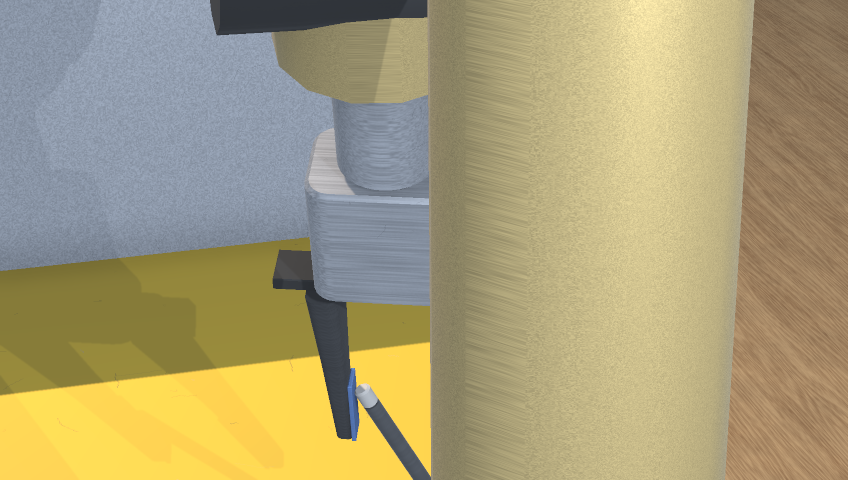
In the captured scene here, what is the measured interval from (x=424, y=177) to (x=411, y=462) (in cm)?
18.1

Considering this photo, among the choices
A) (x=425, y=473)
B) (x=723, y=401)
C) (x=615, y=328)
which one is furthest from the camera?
(x=425, y=473)

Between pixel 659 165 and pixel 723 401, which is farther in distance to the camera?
pixel 723 401

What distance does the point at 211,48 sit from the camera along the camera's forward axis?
138.9cm

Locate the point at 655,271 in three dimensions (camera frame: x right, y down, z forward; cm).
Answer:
(5.6, 0.8, 47.3)

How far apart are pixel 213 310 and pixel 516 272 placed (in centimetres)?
89.6

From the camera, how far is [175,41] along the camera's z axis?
138.1 cm

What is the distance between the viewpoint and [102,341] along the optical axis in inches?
51.66

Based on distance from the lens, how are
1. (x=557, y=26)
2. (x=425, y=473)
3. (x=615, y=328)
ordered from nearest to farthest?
(x=557, y=26) < (x=615, y=328) < (x=425, y=473)

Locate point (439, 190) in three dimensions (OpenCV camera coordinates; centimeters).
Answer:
(0.4, -1.2, 48.9)

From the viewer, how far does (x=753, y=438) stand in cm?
276.4

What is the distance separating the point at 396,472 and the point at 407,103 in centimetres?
47.0

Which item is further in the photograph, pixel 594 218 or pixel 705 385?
pixel 705 385

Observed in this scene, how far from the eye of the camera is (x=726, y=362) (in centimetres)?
51.0

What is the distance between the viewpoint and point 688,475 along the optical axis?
1.657 ft

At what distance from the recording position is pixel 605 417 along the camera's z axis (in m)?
0.486

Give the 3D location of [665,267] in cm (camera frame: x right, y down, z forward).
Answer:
(5.8, 0.7, 47.4)

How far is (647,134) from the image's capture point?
458mm

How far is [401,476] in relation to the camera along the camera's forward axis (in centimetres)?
115.0

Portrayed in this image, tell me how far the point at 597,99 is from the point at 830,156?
132.89 inches

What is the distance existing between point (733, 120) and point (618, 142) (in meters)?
0.036

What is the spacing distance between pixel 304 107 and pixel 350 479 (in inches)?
14.47
